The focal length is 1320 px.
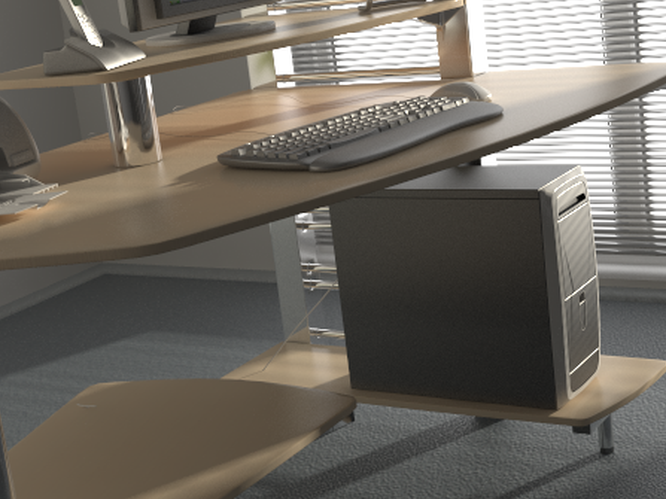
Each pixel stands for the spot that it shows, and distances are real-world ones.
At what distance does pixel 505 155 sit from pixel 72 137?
147cm

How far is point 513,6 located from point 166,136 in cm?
159

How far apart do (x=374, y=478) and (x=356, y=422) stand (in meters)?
0.31

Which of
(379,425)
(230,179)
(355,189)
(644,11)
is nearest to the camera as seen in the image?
(355,189)

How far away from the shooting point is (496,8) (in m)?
3.71

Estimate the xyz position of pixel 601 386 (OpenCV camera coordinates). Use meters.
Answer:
(0.51, 0.26, 2.58)

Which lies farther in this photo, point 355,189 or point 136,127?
point 136,127

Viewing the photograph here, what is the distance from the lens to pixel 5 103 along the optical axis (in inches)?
80.5

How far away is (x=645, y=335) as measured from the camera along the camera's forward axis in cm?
324

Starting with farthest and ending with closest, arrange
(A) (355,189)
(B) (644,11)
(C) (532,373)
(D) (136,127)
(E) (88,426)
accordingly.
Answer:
(B) (644,11) → (C) (532,373) → (E) (88,426) → (D) (136,127) → (A) (355,189)

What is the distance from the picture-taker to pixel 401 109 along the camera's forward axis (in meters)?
2.18

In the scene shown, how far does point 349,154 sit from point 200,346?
1.76m

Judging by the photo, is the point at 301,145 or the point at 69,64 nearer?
the point at 301,145

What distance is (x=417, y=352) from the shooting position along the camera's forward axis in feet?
8.56

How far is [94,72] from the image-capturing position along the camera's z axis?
6.84ft

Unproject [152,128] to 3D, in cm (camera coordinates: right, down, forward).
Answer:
(-29, -19, 212)

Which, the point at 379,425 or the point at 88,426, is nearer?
the point at 88,426

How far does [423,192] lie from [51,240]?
1003 mm

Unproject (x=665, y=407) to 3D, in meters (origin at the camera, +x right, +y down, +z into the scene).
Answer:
(0.69, 0.33, 2.80)

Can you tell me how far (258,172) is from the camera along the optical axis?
1933 millimetres

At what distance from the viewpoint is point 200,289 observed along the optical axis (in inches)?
162

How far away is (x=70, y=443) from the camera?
2205 mm

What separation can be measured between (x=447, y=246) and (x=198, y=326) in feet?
4.55
